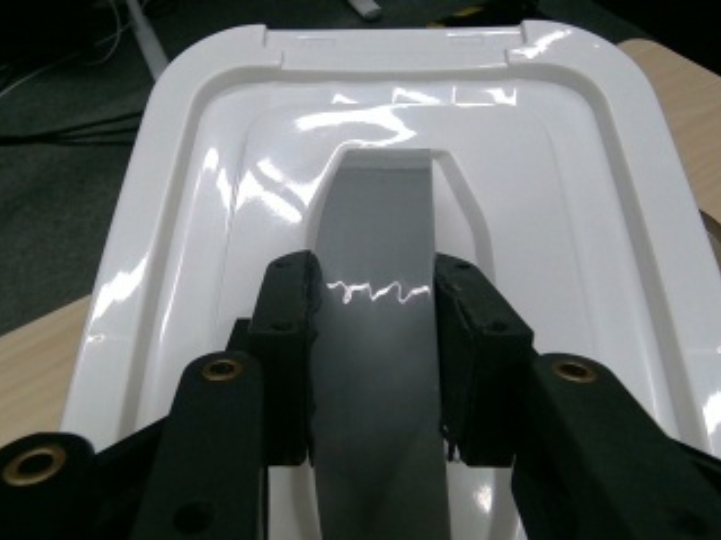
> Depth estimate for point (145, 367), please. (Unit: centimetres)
Depth: 10.9 centimetres.
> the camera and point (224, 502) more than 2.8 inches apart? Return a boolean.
False
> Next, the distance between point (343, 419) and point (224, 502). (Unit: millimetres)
It's about 34 millimetres.
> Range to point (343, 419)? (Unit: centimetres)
I'd say 8.0 centimetres.
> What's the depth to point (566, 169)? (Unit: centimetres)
Roughly 14.8 centimetres.
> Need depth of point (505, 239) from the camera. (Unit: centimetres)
It's about 13.3 centimetres away.
